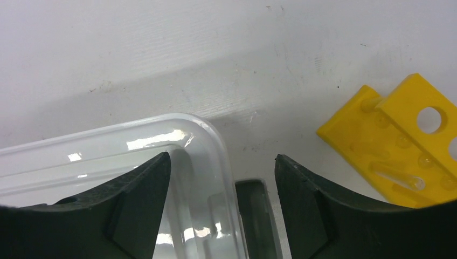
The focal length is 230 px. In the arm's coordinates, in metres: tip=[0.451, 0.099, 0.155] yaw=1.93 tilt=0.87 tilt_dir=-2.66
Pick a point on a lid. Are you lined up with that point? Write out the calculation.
Lid: at (102, 152)
Going straight down, the gripper lands at: (222, 157)
Error right in the picture ≈ -0.078 m
Error up in the picture ≈ 0.003 m
Picture right, in the arm's axes = (cos(yaw), sin(yaw)) = (cos(1.93), sin(1.93)) = (-0.352, 0.936)
Picture up, in the arm's axes = (-sin(yaw), cos(yaw)) = (-0.936, -0.352)
Move = error right × picture right + error up × picture up = -0.078 × (-0.352, 0.936) + 0.003 × (-0.936, -0.352) = (0.025, -0.074) m
Target = tip + move = (0.451, 0.099) + (0.025, -0.074) = (0.476, 0.025) m
Distance to move = √(0.025² + (-0.074)²) = 0.078 m
Lined up (within 0.02 m)? 0.078 ≥ 0.02, so no
